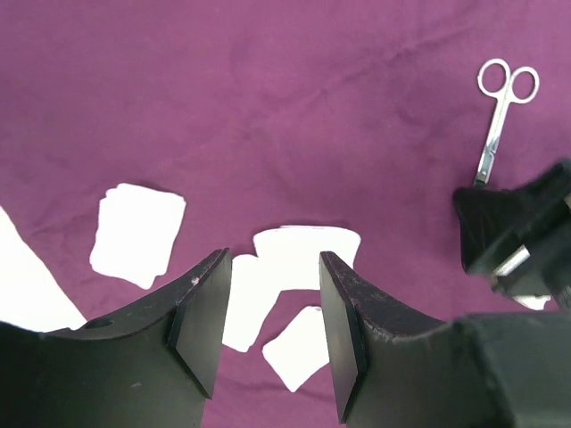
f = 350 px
Input: Of the point at <306, 18> and the point at <273, 330>, which one is farther from the camera?
Output: the point at <273, 330>
Input: How far is the point at <388, 262> to the point at <425, 54>?
Output: 0.169 m
Input: What is the depth value of the point at <193, 250>?
Output: 0.281 m
Input: Work out how far the point at <193, 250> is from the point at <306, 18>.
Output: 0.196 m
Input: Measure the straight-line distance from the point at <273, 330> to the point at <339, 114>.
Output: 0.189 m
Input: What's the z-distance of the point at <237, 248> from the camera?
Output: 0.285 m
